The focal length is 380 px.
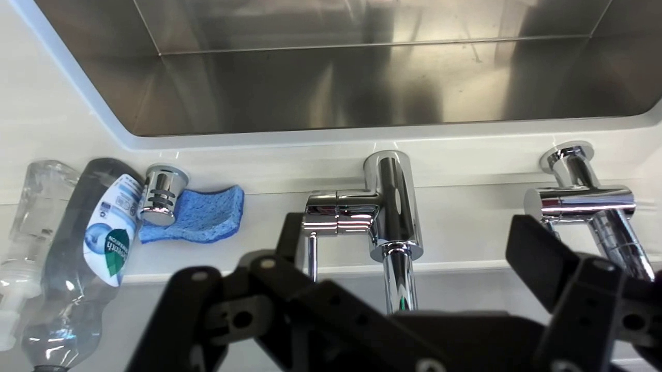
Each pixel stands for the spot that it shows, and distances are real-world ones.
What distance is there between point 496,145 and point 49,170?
19.01 inches

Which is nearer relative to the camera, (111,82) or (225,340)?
(225,340)

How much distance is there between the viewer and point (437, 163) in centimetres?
43.0

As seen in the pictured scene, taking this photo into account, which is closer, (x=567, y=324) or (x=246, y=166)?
(x=567, y=324)

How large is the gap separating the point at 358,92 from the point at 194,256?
26.4cm

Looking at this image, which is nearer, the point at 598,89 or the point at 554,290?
the point at 554,290

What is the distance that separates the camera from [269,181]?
44.8cm

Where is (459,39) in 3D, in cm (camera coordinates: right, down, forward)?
(16.2, -19.2, 48.9)

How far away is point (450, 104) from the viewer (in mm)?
420

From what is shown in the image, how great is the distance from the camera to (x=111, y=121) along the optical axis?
0.373 meters

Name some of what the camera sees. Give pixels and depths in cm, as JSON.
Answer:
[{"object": "soap bottle", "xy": [106, 228], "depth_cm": 36.9}, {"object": "tall tap", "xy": [394, 206], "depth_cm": 37.6}, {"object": "chrome cap", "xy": [164, 193], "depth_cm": 40.2}]

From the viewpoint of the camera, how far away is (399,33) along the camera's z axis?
1.583 ft

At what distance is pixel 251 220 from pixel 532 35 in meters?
0.425

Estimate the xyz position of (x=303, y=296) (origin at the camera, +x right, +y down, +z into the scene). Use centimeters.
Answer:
(-0.7, 2.7, 9.3)

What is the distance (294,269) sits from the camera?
113 mm

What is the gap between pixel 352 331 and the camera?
0.081 meters

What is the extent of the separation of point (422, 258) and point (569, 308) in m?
0.337

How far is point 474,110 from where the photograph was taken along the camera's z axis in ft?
1.354
